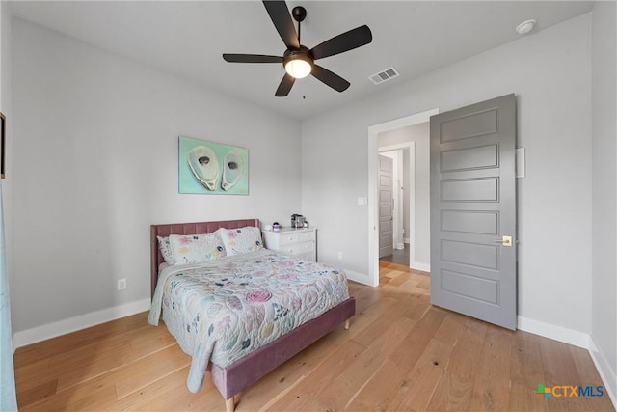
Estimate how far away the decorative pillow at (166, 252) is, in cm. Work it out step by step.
Edge pixels: (162, 236), (169, 265)
Actual size: about 34.1 cm
Apparent size = sqrt((169 - 162)^2 + (265 - 236)^2) = 30 px
Focal length: about 240 px
Distance from the camera = focal length * actual size / apparent size = 240 * 34.1 / 30 = 272.8 cm
